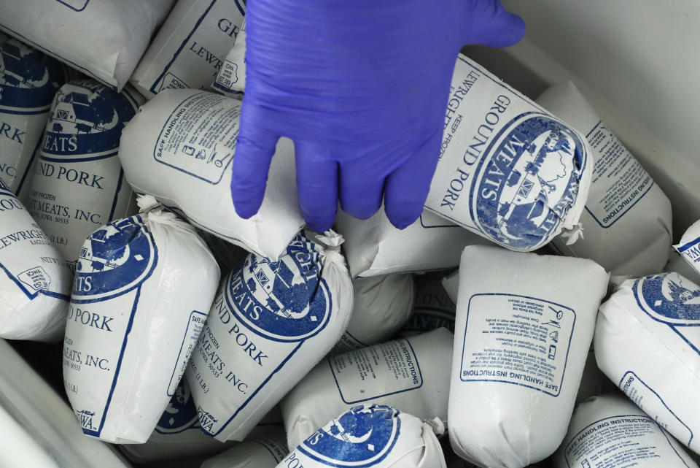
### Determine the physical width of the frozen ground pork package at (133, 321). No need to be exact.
Approximately 3 inches.

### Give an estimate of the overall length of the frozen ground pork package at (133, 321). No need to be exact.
Approximately 6 inches.

